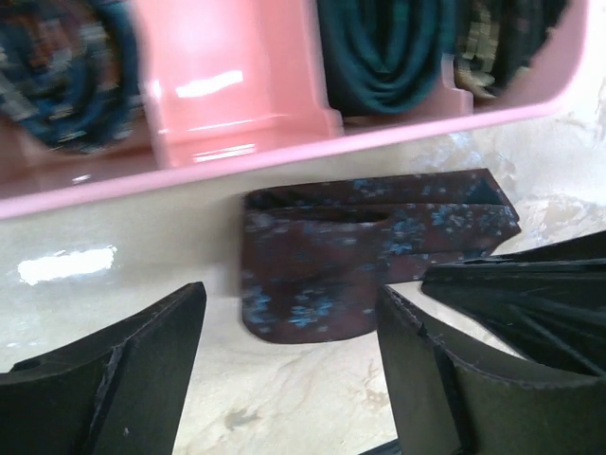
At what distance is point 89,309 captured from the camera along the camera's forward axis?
0.627 feet

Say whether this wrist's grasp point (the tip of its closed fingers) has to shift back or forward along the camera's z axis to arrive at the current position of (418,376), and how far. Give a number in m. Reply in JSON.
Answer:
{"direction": "back", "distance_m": 0.056}

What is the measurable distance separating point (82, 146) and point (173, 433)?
0.11 meters

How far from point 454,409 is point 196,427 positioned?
0.683 feet

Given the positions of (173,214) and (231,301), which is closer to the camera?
(173,214)

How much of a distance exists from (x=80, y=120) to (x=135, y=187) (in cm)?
4.0

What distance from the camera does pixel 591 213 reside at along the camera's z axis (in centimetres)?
31.5

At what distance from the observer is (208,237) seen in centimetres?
20.4

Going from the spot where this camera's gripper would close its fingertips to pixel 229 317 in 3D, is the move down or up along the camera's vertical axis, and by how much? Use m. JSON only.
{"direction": "down", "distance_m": 0.027}

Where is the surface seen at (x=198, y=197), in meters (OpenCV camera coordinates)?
(-0.059, -0.018, 0.197)

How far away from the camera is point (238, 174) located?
201mm

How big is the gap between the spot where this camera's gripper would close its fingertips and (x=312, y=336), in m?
0.04

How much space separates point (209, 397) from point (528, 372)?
0.21 m

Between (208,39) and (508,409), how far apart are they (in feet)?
0.62

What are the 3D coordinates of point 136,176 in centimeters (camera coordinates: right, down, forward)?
(-5.1, -1.6, 10.8)

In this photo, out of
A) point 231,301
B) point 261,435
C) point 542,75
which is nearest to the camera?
point 542,75

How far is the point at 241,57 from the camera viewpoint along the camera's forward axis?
0.607 feet

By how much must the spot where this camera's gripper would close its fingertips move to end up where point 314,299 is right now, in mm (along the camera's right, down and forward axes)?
(11, 8, 28)

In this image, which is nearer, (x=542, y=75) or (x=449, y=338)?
(x=449, y=338)

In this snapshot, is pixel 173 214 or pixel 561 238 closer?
pixel 173 214

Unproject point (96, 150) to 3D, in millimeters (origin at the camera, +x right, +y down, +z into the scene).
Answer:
(-81, -31, 139)

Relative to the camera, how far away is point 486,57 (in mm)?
175

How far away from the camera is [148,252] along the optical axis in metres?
0.19

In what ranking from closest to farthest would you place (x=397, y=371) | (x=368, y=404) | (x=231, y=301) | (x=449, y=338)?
(x=449, y=338) → (x=397, y=371) → (x=231, y=301) → (x=368, y=404)

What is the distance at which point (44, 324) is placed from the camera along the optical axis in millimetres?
185

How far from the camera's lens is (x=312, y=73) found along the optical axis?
13.6cm

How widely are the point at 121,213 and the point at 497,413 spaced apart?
183 mm
